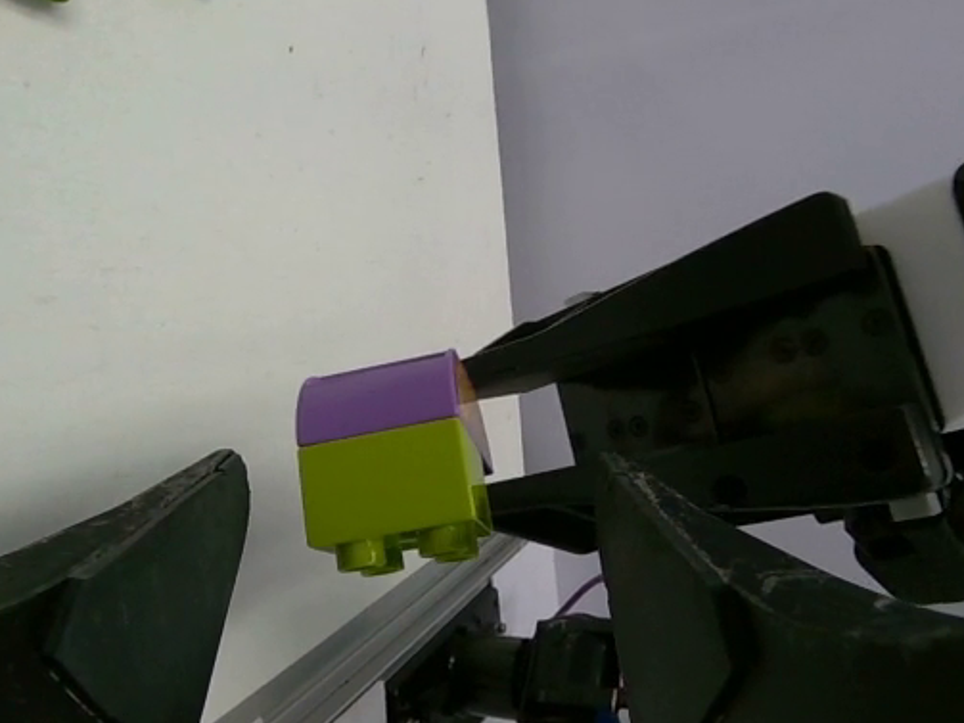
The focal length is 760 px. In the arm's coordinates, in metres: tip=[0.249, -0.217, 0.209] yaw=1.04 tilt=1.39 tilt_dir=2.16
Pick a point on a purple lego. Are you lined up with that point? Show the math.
Purple lego: at (428, 388)
Spot straight below the gripper: (403, 470)
Gap right in the picture ≈ 0.006 m
Gap up in the picture ≈ 0.017 m
Picture right, in the arm's axes = (cos(yaw), sin(yaw)) = (cos(1.04), sin(1.04)) = (0.506, 0.862)
Picture up, in the arm's axes = (-sin(yaw), cos(yaw)) = (-0.862, 0.506)
Move = gap right × picture right + gap up × picture up = 0.006 × (0.506, 0.862) + 0.017 × (-0.862, 0.506) = (-0.012, 0.014) m
Goal = tip + move = (0.249, -0.217) + (-0.012, 0.014) = (0.237, -0.203) m
Length of the move = √((-0.012)² + 0.014²) = 0.018 m
Lined up (within 0.02 m)? 0.018 < 0.02, so yes
